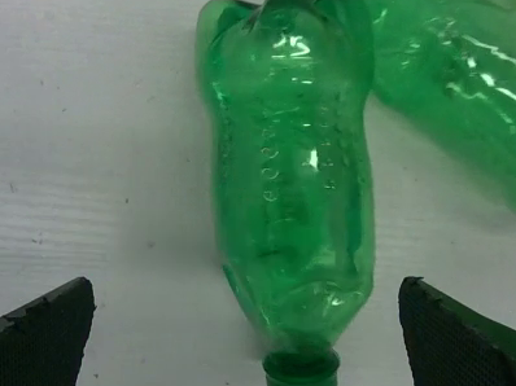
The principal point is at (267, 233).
Give the position of the green bottle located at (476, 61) in the camera frame (x right, y down, z forward), in inches.
[2.9, -2.4, 7.0]
